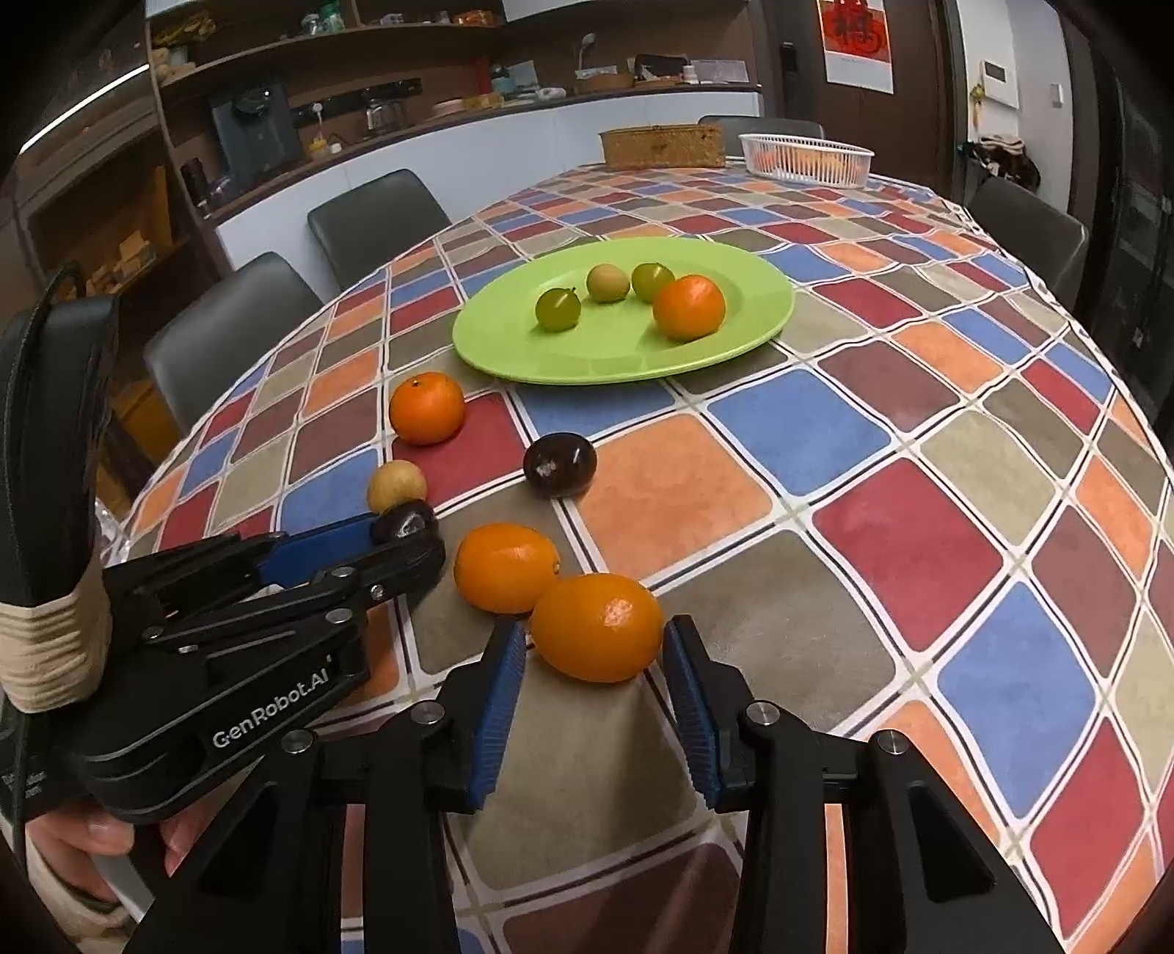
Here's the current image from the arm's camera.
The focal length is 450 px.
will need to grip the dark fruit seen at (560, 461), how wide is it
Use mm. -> 29 millimeters.
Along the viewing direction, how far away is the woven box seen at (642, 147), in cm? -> 71.2 centimeters.
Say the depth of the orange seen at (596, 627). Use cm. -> 11.7 centimeters.
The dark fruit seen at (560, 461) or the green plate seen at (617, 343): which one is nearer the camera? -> The dark fruit.
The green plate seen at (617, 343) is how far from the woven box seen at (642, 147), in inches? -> 31.4 inches.
